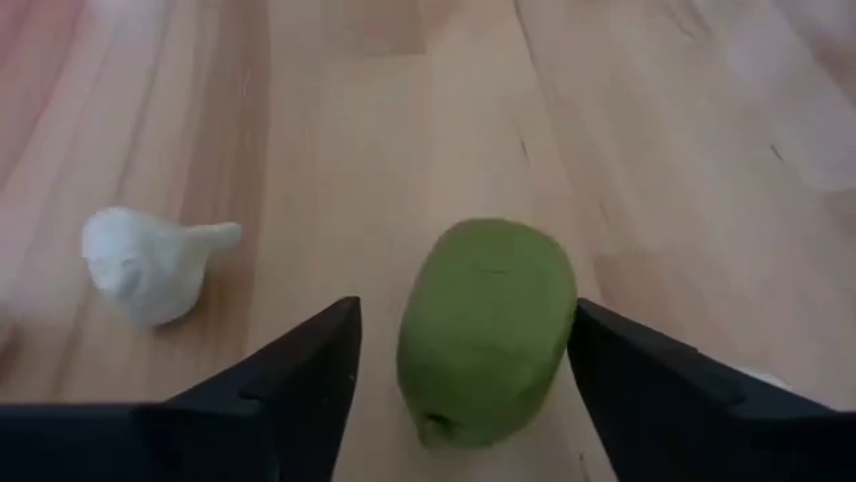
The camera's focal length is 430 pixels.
the green fruit est. width - 3.4 cm
the green fruit longest visible dimension - 5.2 cm
depth at the green fruit - 8.7 cm
depth at the white garlic bulb - 11.1 cm
